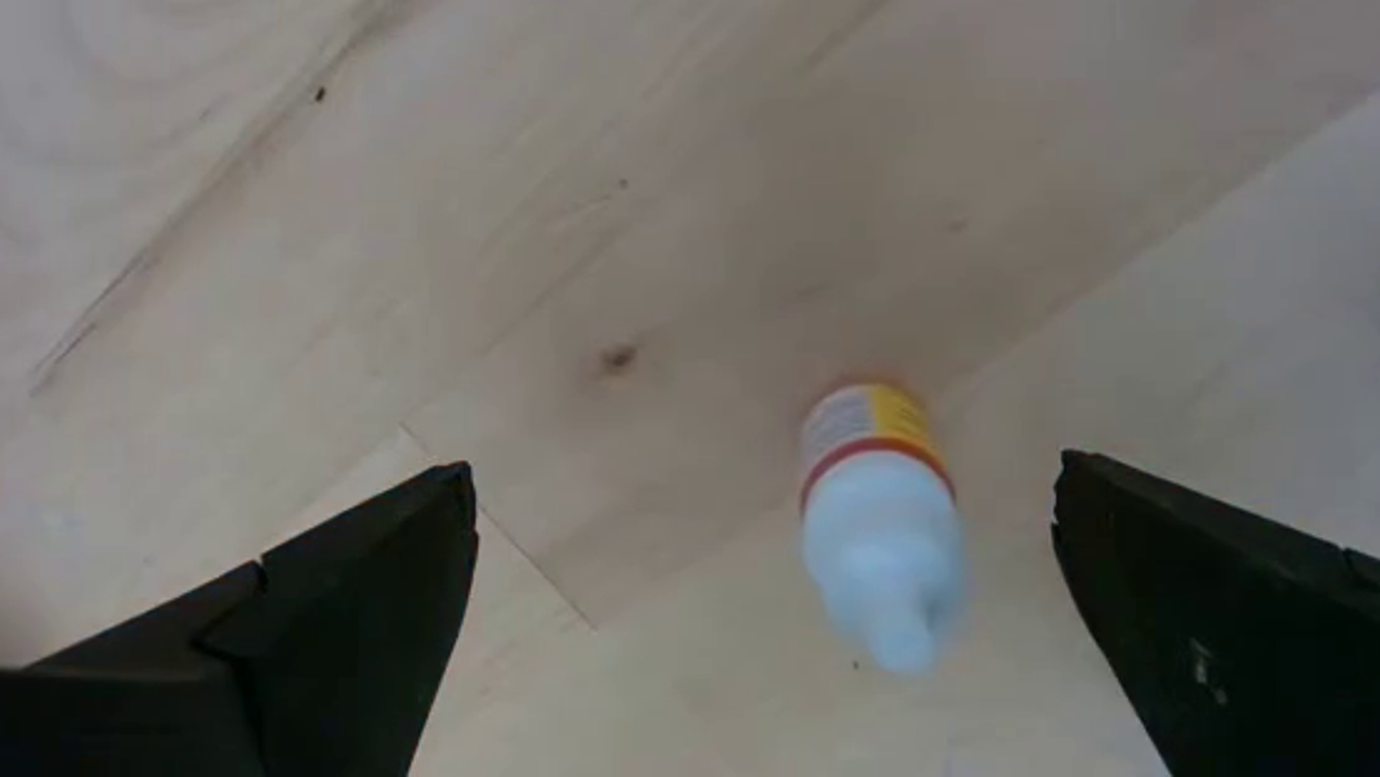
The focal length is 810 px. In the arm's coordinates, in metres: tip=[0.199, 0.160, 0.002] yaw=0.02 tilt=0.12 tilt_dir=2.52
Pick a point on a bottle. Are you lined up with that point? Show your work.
Bottle: pixel (880, 541)
Going straight down, the gripper lands at: (760, 422)
Offset right in the image ≈ 0.014 m
Offset up in the image ≈ -0.001 m
Image right, in the arm's axes = (cos(yaw), sin(yaw)) = (cos(0.02), sin(0.02)) = (1.000, 0.020)
Image up, in the arm's axes = (-sin(yaw), cos(yaw)) = (-0.020, 1.000)
Move = offset right × image right + offset up × image up = 0.014 × (1.000, 0.020) + (-0.001) × (-0.020, 1.000) = (0.014, -0.001) m
New position = tip + move = (0.199, 0.160) + (0.014, -0.001) = (0.213, 0.159) m
Distance to move = √(0.014² + (-0.001)²) = 0.014 m
Lined up (within 0.02 m)? 0.014 < 0.02, so yes
